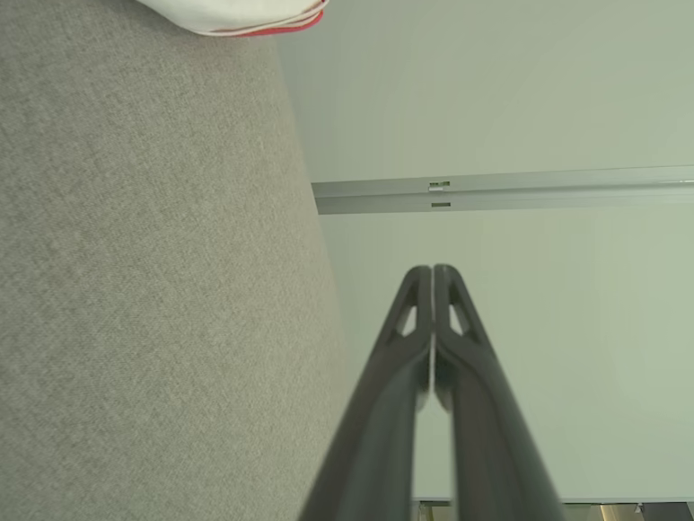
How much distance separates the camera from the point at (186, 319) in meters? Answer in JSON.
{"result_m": 0.231}
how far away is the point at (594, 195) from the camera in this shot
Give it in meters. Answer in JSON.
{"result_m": 0.649}
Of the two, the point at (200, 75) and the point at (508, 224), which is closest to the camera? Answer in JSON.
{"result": "point at (200, 75)"}
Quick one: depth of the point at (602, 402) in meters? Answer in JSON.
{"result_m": 0.858}
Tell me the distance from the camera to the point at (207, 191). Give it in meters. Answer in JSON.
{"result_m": 0.252}
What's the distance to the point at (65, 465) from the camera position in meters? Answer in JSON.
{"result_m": 0.169}
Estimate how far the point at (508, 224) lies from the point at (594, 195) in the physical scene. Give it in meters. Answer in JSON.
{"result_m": 0.144}
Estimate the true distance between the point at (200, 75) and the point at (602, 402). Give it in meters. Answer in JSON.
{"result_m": 0.959}
